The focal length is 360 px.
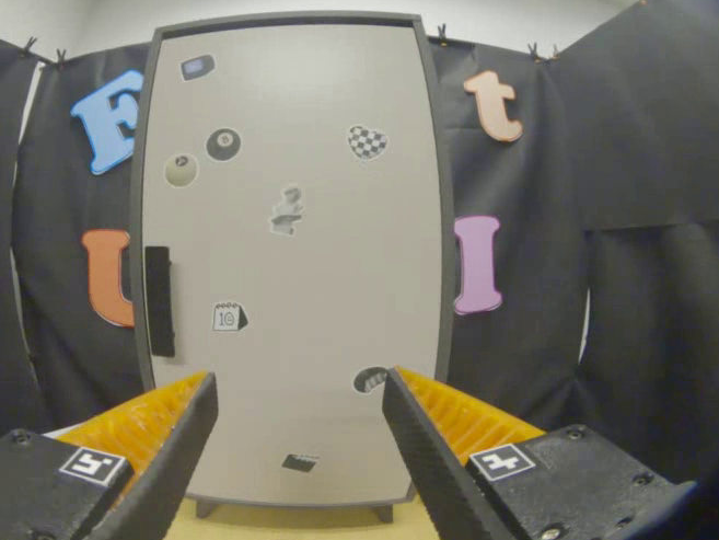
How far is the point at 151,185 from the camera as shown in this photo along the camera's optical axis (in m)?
0.38

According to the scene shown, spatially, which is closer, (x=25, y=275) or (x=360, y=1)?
(x=25, y=275)

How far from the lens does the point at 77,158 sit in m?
0.87

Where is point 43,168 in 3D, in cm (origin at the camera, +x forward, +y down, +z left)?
(82.1, -39.1, 106.2)

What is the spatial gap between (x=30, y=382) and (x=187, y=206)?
1130 mm

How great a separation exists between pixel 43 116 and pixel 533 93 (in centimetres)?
180.2

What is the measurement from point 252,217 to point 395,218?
168mm

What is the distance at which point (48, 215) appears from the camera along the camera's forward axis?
838mm

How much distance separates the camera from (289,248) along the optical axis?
405mm

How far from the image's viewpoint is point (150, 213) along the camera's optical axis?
0.38 metres

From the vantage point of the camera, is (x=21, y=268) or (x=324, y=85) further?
(x=21, y=268)

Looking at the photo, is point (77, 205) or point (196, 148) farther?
point (77, 205)

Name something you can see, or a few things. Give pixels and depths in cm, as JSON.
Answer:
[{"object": "tall pale grey shoe cabinet", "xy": [291, 254], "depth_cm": 40.6}, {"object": "black handle", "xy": [159, 300], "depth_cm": 37.3}]

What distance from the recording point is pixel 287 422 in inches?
16.96

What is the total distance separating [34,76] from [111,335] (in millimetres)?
1237

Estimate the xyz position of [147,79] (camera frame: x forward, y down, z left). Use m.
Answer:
(0.364, -0.304, 0.281)

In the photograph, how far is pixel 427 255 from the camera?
1.400ft

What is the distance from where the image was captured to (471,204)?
106.1 cm
